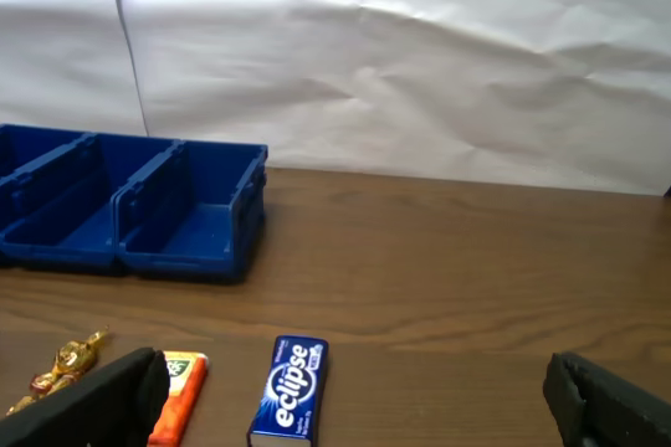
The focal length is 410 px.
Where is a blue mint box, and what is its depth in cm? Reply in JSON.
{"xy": [283, 426], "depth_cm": 23.2}
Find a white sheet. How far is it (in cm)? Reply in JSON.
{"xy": [529, 92], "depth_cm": 55.5}
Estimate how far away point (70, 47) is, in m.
0.542
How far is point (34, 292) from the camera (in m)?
0.339
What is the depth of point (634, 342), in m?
0.350
